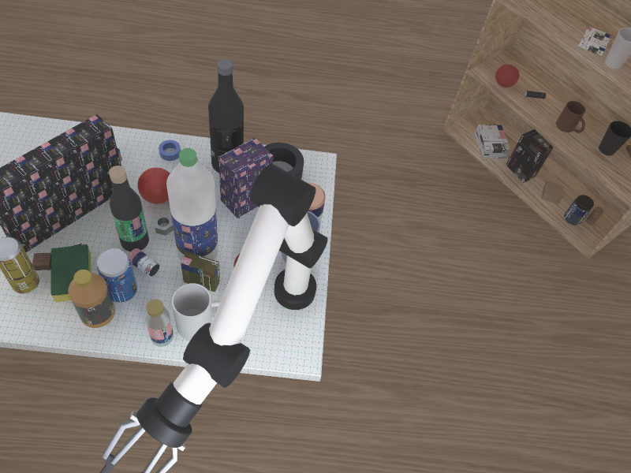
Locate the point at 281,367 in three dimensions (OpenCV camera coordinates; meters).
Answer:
(-0.066, 0.257, 1.202)

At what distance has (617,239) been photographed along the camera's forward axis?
2252 millimetres

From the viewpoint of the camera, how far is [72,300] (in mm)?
1129

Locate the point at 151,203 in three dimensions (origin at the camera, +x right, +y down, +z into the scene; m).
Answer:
(-0.372, -0.074, 1.388)

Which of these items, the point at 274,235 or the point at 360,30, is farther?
the point at 360,30

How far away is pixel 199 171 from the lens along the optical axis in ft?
3.614

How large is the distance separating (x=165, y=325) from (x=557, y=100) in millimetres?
1671

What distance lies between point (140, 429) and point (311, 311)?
1.568 ft

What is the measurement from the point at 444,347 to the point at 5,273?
1289 millimetres

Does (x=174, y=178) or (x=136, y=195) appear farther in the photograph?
(x=136, y=195)

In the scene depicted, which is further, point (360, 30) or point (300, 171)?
point (360, 30)

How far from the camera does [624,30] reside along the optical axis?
1777 mm

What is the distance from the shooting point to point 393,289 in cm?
203.4

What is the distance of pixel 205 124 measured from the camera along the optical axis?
2.362 metres

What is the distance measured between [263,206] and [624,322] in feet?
5.406

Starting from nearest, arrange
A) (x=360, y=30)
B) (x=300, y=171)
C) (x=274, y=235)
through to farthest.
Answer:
1. (x=274, y=235)
2. (x=300, y=171)
3. (x=360, y=30)

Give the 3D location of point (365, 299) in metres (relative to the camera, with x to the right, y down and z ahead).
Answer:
(0.163, 0.207, 2.002)

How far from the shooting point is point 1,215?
1.168 m

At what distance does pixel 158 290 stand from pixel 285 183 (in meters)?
0.523

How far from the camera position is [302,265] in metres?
1.160

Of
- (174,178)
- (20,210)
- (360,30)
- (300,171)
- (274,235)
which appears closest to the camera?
(274,235)

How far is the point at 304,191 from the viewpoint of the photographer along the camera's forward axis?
2.838 feet

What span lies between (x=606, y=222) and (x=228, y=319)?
1.861 meters
